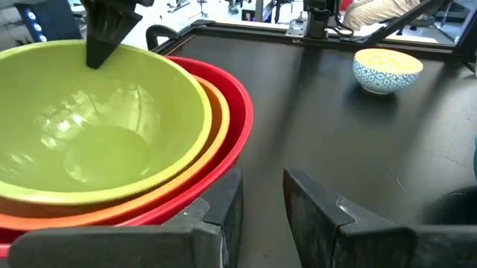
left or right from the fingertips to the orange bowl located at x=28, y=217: left
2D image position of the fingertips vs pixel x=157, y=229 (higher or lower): higher
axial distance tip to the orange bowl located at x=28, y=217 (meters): 0.015
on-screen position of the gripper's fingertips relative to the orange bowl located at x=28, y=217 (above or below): above
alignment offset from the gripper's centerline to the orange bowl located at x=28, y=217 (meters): 0.130 left; 0.034 down
